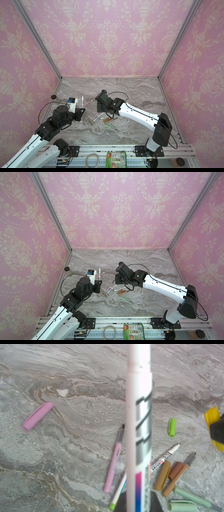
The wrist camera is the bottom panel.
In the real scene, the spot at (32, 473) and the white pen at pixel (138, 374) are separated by 28 cm, point to point.
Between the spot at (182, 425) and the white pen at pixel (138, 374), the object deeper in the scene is the spot at (182, 425).
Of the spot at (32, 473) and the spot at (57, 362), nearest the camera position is the spot at (32, 473).
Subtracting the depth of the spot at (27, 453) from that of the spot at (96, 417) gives 5 cm.
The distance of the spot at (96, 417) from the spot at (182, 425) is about 21 cm.
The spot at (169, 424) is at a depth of 38 cm.
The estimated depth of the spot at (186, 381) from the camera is 45 cm.
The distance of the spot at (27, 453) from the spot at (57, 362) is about 19 cm.
